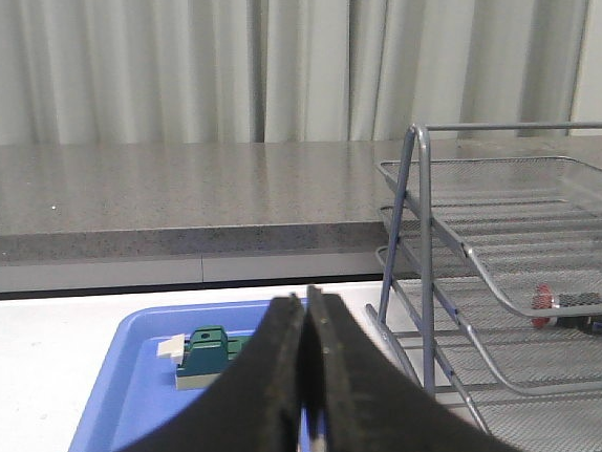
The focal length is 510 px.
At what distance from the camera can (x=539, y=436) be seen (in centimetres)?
44.9

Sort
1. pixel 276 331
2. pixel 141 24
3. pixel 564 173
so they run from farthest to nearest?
pixel 141 24 → pixel 564 173 → pixel 276 331

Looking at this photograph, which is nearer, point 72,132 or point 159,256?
point 159,256

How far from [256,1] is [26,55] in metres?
0.52

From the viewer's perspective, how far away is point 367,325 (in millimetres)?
645

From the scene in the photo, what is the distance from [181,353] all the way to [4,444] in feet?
0.54

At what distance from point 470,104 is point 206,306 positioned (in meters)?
0.92

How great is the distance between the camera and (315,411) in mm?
109

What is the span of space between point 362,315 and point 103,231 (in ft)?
1.17

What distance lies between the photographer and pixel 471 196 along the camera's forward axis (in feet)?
2.14

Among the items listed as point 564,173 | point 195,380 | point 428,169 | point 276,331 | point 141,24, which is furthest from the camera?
point 141,24

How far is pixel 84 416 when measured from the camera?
0.45 m

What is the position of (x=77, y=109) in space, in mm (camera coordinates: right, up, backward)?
(-504, 263, -1163)

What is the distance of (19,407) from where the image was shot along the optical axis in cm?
50.6

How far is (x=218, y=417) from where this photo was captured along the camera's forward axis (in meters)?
0.07

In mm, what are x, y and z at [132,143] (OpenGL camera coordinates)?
(-388, 191, -1188)

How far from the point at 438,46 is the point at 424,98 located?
0.12 m

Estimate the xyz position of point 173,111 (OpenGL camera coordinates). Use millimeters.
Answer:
(-294, 264, -1186)

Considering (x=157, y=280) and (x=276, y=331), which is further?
(x=157, y=280)

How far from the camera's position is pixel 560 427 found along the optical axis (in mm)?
457

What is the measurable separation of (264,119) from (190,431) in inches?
45.88

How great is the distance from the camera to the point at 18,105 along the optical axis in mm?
1156

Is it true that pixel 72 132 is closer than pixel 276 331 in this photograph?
No
